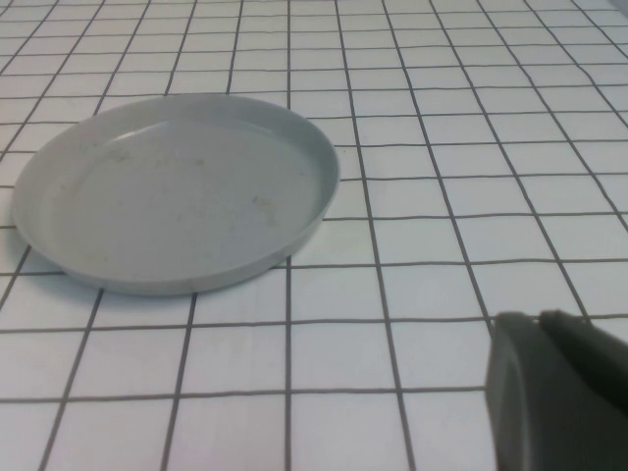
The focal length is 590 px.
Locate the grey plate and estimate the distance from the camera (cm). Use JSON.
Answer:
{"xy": [177, 191], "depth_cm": 38.0}

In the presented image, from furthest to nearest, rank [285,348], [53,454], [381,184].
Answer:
[381,184] → [285,348] → [53,454]

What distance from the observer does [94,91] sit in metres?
0.490

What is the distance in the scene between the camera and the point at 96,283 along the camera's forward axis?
310 millimetres

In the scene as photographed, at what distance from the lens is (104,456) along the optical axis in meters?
0.247

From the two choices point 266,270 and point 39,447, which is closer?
point 39,447

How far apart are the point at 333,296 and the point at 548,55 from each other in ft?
1.160

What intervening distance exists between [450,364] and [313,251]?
0.103 meters

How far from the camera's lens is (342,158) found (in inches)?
16.26

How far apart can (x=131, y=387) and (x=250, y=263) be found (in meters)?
0.084

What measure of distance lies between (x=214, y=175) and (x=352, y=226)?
0.102 m

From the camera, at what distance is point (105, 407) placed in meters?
0.265

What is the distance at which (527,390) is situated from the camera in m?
0.087

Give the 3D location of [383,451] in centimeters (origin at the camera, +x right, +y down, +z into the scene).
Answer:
(2.9, 8.4, 24.7)

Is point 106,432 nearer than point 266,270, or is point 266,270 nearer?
point 106,432

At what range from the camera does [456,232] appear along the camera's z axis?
0.352m

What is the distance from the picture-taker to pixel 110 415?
262 millimetres

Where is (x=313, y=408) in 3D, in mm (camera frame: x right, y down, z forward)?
(1, 71, 263)
